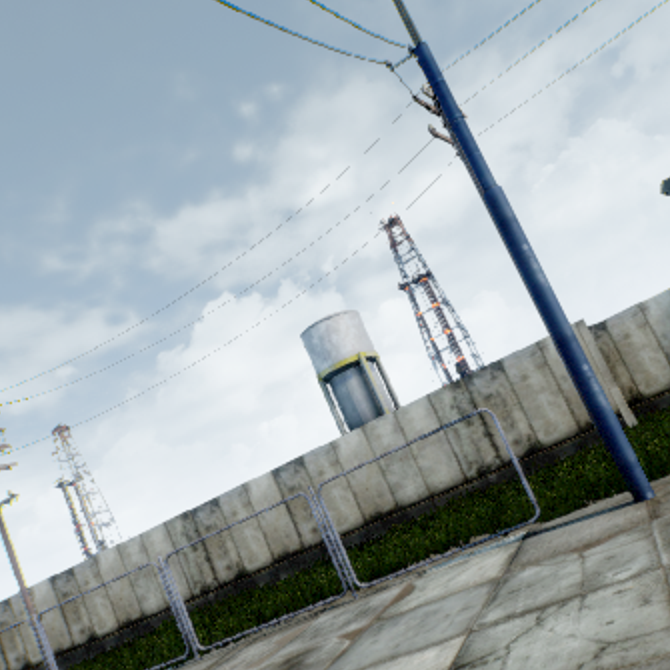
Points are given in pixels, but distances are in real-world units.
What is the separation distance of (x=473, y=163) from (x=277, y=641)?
8.52 meters

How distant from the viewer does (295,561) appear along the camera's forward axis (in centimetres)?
2106

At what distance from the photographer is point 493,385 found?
61.7 feet

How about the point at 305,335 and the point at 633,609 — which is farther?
the point at 305,335

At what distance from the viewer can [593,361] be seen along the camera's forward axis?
58.0ft

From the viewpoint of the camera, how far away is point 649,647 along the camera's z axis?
4025 millimetres

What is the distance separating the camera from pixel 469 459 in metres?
18.9

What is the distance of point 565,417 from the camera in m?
17.9

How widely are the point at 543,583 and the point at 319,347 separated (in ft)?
112

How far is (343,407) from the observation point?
133 feet

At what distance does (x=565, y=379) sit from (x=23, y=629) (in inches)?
917

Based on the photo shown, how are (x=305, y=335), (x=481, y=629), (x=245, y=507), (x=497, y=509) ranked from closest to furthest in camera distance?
(x=481, y=629), (x=497, y=509), (x=245, y=507), (x=305, y=335)

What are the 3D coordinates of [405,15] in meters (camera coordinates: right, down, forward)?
(1.17, -5.10, 10.72)

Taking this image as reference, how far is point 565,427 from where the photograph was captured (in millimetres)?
17872

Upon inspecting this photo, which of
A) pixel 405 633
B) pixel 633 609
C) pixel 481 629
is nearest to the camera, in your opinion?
pixel 633 609

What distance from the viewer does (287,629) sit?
37.6ft

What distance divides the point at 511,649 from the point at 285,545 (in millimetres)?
17026

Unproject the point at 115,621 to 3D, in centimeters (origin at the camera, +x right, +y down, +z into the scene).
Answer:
(-824, 1092, 2401)

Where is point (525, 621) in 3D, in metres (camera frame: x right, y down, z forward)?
(1.80, 2.72, 5.74)

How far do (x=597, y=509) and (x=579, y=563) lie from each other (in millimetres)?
2955

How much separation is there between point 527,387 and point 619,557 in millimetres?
12280

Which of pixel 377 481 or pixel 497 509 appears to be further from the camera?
pixel 377 481

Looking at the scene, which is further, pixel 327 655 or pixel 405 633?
pixel 327 655
